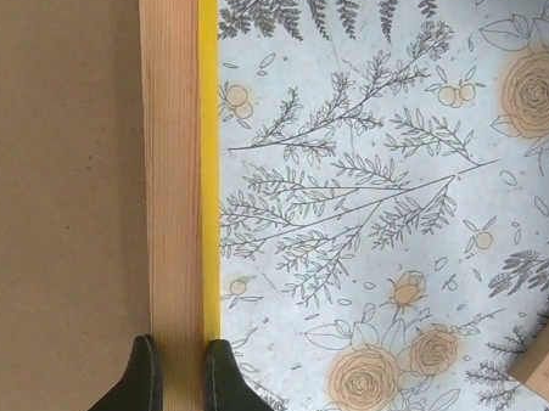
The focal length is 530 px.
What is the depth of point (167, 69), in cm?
12.4
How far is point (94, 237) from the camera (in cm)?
20.1
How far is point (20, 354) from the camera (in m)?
0.207
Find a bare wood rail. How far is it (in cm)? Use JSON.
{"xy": [173, 164], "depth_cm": 13.0}
